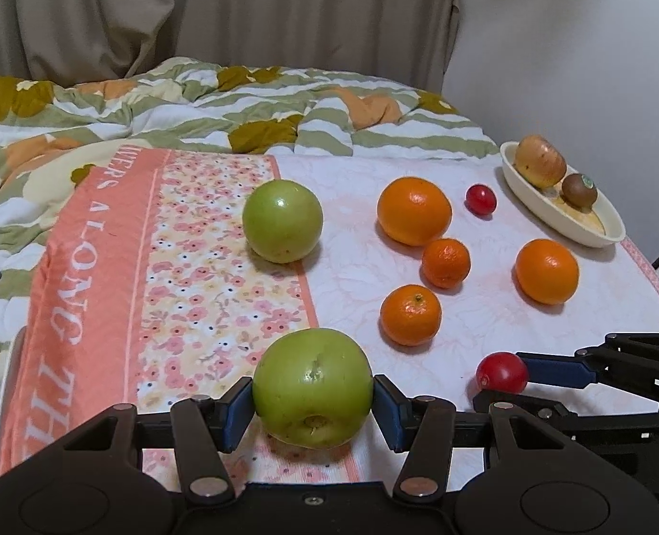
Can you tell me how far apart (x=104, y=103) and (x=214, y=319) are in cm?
89.1

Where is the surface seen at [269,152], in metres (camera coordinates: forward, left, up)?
(0.647, 0.112, 0.219)

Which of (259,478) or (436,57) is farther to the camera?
(436,57)

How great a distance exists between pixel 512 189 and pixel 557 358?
265 mm

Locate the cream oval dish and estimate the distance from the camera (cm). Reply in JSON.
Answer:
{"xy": [552, 210], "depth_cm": 32.5}

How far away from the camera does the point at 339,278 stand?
245mm

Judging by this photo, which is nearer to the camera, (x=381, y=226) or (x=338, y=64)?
(x=381, y=226)

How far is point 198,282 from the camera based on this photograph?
0.734 feet

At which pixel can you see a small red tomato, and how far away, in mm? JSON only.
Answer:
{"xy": [482, 200], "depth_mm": 325}

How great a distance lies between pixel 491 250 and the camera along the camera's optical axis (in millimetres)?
299

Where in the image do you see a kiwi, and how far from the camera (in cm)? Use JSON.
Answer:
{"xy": [578, 190], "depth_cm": 38.5}

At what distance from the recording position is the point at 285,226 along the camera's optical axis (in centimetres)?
21.8

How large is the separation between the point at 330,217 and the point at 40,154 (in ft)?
2.427

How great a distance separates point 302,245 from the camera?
0.749 feet

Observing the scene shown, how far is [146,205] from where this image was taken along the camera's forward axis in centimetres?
26.7

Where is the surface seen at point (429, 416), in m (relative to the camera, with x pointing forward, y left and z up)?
(0.092, -0.029, -0.042)

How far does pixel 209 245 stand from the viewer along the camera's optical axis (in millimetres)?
248

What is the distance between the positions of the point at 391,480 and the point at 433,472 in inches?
4.44

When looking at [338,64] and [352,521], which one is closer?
[352,521]

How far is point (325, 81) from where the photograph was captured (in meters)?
1.052

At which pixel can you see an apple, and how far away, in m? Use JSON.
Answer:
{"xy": [540, 166], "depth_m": 0.378}
